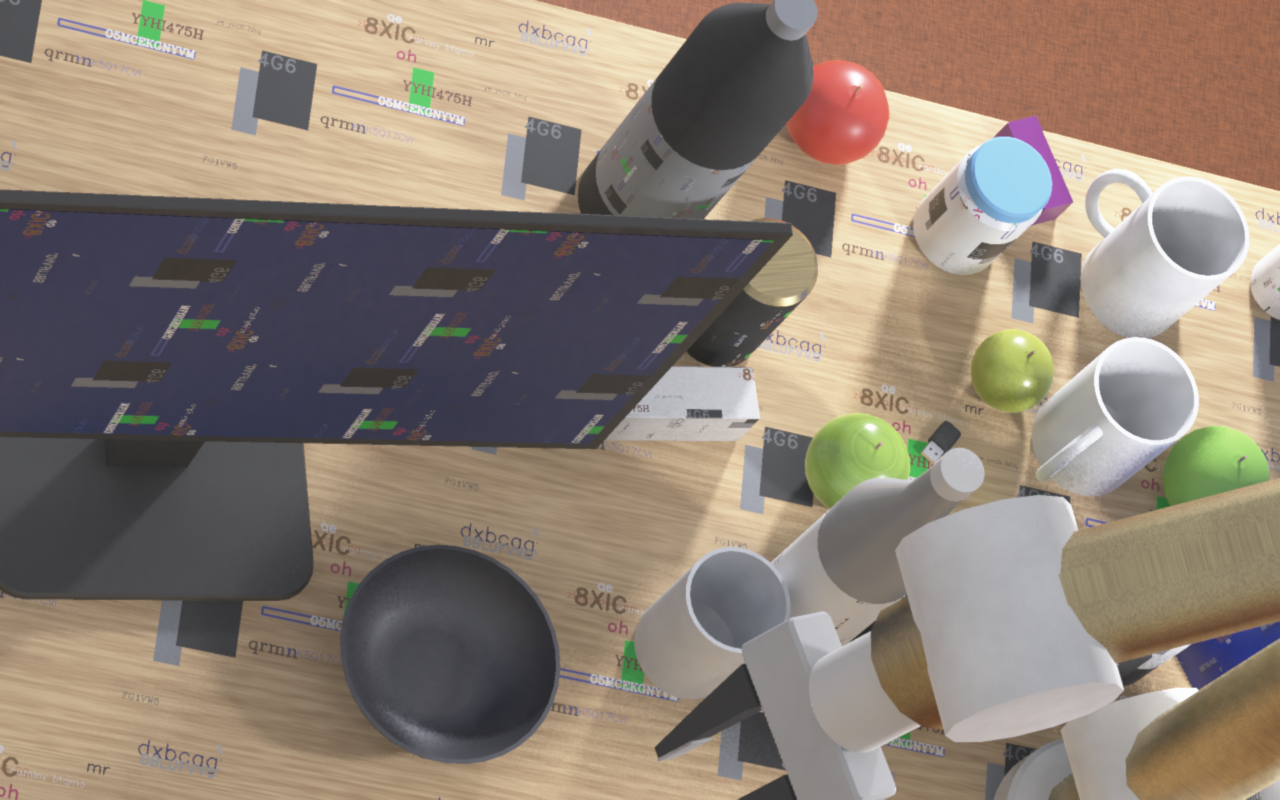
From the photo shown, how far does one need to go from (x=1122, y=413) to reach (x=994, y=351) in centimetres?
12.5

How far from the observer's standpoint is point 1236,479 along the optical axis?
2.90m

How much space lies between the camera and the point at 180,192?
109.22 inches

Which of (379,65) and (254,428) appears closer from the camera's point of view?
(254,428)

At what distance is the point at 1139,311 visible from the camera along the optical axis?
295.9cm

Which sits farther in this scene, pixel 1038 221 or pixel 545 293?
pixel 1038 221

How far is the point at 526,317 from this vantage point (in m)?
2.48

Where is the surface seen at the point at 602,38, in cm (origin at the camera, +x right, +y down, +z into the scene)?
(-2.7, -26.3, 293.7)

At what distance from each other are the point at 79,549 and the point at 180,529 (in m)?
0.07

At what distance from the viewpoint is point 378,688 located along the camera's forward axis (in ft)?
8.80

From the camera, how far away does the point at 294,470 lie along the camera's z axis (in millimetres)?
2715

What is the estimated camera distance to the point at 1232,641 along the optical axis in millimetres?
2840

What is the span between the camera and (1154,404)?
9.582ft

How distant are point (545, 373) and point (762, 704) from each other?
363mm

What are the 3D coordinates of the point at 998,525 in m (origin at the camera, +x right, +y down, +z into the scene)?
(0.191, 0.067, 2.147)

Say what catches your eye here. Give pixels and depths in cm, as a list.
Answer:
- plug [941,441]: 289.6 cm
- bottle [866,540]: 262.0 cm

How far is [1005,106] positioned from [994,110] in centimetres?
1.4

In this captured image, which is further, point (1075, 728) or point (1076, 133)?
point (1076, 133)
